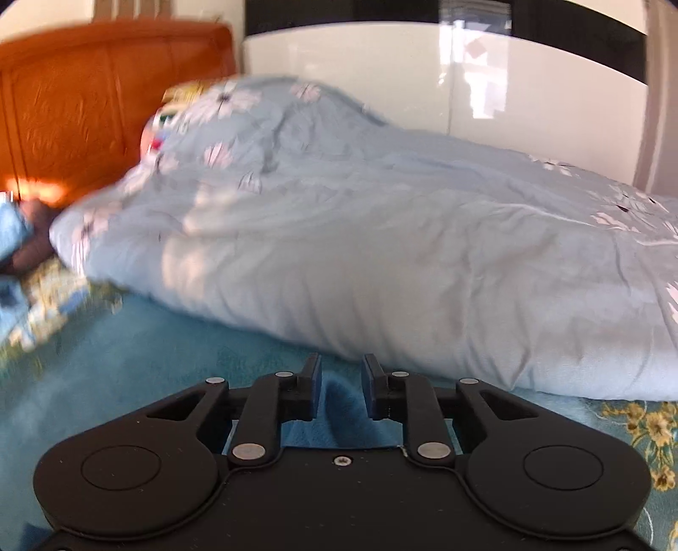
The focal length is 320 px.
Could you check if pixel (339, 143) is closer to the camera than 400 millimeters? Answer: No.
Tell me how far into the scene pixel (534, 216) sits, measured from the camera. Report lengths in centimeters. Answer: Somewhere near 41.1 centimeters.
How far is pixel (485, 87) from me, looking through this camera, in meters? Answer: That's 1.111 meters.
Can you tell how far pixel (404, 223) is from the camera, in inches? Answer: About 15.6 inches from the camera.
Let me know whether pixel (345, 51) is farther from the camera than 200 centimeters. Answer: No.
